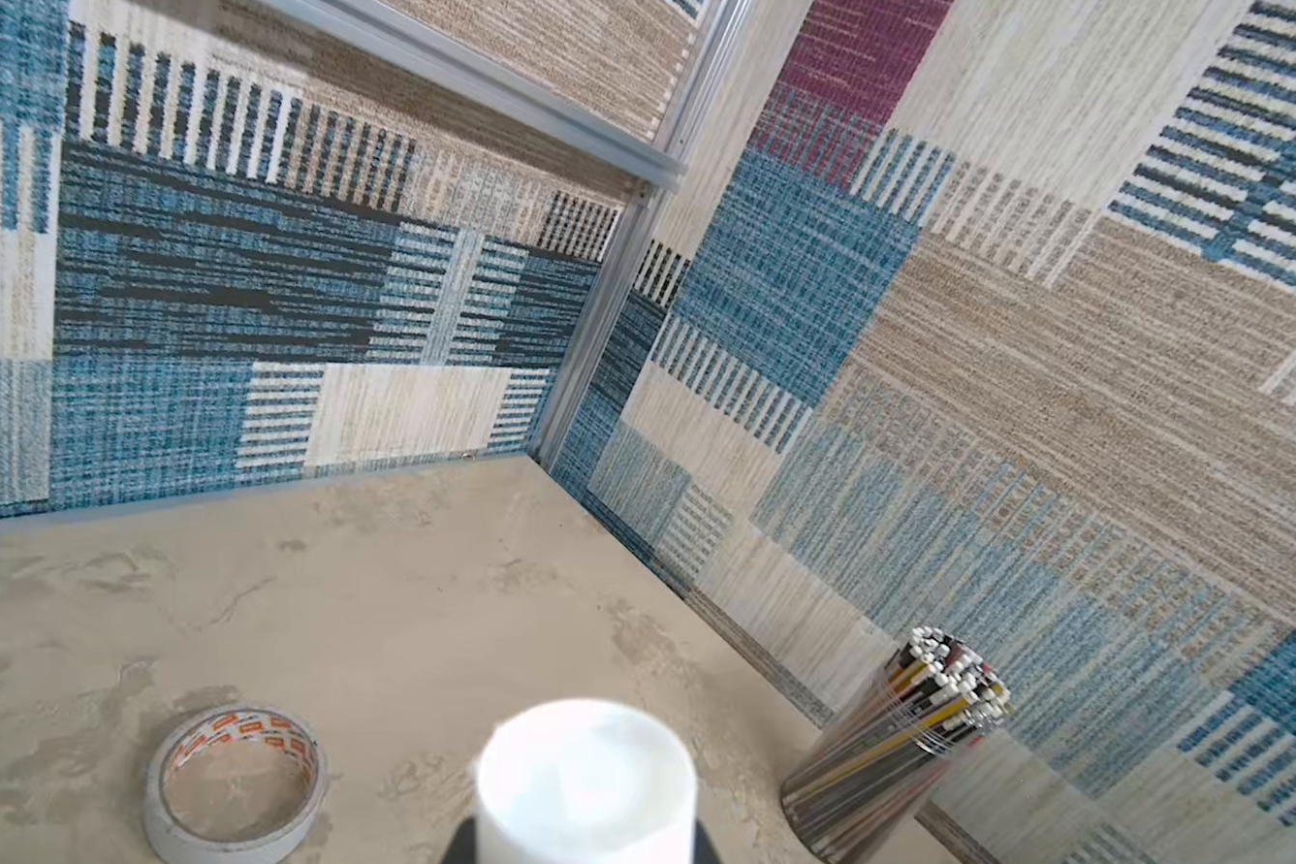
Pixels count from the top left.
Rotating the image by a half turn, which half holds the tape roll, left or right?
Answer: Right
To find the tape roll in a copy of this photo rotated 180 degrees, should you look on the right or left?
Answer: Right
